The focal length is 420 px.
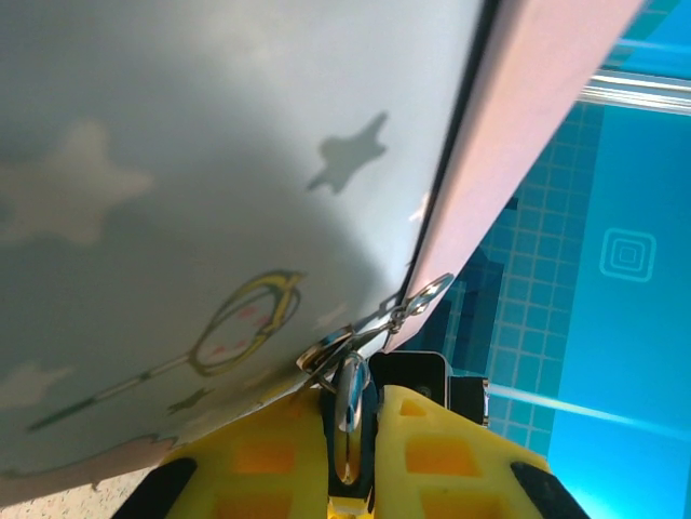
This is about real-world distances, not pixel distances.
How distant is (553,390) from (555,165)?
353 millimetres

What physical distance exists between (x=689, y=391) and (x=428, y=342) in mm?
378

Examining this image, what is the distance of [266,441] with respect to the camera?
0.230 ft

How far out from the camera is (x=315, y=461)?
0.212 ft

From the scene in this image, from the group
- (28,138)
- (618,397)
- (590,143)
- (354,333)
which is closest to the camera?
(28,138)

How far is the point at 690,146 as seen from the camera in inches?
25.66

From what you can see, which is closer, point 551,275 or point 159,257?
point 159,257

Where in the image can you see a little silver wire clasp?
(423,296)

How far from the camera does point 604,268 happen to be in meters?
0.646

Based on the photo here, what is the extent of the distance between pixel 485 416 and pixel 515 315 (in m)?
0.486

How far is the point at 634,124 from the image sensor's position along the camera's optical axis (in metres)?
0.666

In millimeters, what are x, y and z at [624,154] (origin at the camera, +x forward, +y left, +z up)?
(663, -445, 167)

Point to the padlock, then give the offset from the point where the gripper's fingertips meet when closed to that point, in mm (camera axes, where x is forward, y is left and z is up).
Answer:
(348,421), offset (-27, 1, 9)

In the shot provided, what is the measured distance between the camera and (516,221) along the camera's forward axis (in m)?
0.672

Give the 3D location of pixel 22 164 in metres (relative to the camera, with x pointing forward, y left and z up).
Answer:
(0.021, 0.017, 0.005)

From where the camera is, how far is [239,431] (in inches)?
2.83

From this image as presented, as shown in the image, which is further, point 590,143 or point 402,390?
point 590,143

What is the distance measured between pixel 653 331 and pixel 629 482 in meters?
0.221

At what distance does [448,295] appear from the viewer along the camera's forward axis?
2.193 feet
